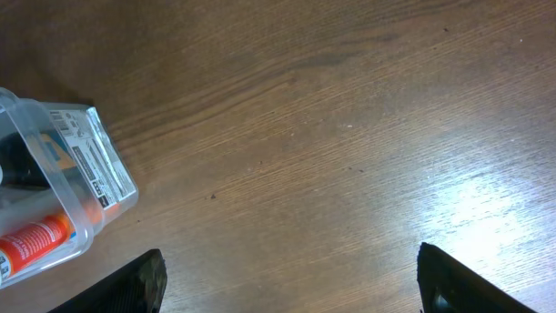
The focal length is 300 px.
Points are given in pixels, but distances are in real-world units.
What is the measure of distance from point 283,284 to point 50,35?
346 millimetres

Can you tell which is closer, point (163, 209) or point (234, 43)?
point (234, 43)

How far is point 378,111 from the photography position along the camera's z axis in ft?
0.918

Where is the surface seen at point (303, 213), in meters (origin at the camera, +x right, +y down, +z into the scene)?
(0.026, 0.058, 0.303)

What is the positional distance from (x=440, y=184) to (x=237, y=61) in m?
0.231

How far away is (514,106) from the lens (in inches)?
10.64

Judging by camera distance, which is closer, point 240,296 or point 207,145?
point 207,145

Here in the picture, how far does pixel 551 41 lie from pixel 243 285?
37.7 centimetres

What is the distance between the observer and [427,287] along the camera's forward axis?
0.291 ft

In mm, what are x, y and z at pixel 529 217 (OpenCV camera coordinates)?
(249, 60, 288)

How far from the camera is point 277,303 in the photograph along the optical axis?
1.064 feet

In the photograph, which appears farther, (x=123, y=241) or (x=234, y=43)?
(x=123, y=241)

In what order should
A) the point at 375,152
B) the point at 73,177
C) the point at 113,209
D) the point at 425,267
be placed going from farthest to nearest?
the point at 375,152 > the point at 113,209 > the point at 73,177 > the point at 425,267

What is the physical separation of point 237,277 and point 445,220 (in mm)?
225

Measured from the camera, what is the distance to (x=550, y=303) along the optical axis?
30.3 centimetres

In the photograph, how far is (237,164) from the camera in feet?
0.979

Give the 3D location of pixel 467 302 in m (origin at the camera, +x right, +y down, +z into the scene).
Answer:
(0.045, 0.035, 0.069)

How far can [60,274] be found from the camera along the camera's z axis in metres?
0.336

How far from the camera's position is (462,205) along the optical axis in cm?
29.0

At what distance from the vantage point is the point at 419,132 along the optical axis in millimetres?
281

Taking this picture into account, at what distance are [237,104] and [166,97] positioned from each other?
71 mm

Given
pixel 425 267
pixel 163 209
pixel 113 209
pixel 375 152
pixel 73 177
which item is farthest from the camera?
pixel 163 209

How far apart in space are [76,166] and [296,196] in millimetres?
194
